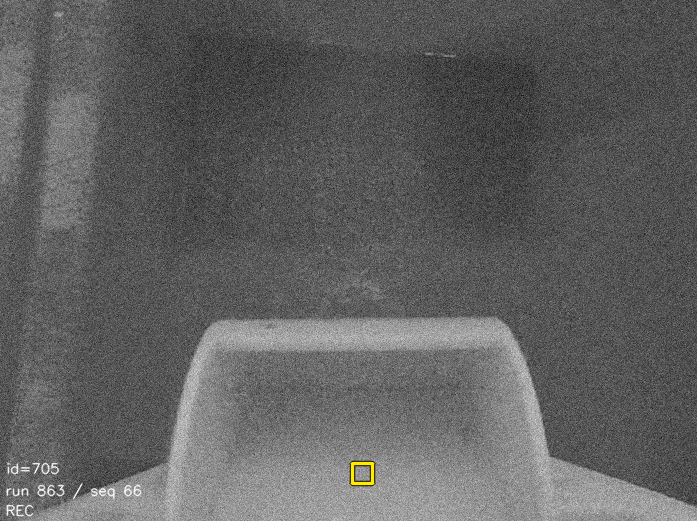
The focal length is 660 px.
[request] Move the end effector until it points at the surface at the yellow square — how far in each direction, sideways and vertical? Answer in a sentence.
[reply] The move is 0.0 centimetres right and 1.9 centimetres up.
